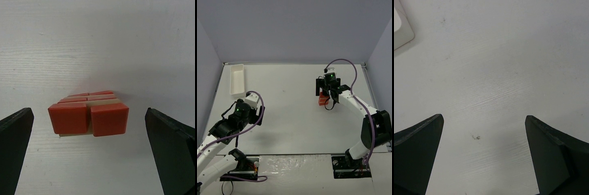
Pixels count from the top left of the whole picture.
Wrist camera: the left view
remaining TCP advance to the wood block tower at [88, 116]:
0.007 metres
